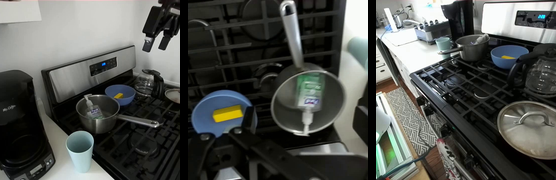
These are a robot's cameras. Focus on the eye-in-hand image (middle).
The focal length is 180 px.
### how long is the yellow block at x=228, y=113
About 8.5 centimetres.

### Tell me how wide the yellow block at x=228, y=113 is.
About 3.8 centimetres.

